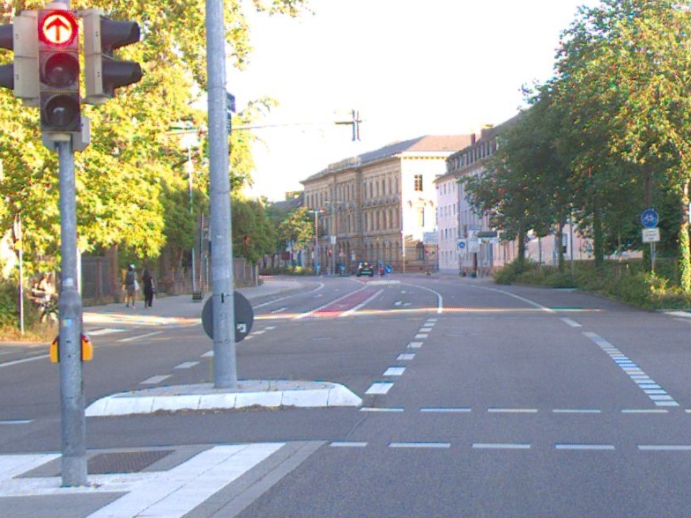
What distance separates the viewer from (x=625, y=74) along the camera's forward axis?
42.3 meters

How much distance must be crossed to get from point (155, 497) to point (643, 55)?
33990mm

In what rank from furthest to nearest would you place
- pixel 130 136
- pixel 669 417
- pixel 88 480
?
pixel 130 136 → pixel 669 417 → pixel 88 480

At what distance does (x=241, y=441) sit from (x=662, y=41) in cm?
3077

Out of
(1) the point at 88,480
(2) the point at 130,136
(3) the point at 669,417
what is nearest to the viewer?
(1) the point at 88,480

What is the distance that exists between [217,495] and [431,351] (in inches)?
600

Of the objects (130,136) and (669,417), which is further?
(130,136)

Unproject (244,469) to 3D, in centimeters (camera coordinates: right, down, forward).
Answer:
(-74, 148, 1071)

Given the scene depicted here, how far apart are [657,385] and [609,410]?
332 cm

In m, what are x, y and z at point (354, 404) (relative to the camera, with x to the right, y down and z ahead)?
(0.11, 1.49, 15.43)

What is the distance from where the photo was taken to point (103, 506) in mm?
9418

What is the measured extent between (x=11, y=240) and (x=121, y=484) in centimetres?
2960

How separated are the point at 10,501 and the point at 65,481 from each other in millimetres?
691

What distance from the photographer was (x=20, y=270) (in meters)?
38.8

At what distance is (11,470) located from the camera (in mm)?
11497

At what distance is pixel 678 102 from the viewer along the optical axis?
43258mm

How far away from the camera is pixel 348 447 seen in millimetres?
11922

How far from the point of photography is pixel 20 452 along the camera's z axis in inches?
513

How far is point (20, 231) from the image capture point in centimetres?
3758

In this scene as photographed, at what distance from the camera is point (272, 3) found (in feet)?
137

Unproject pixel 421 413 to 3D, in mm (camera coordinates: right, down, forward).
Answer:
(781, 1512, 14607)
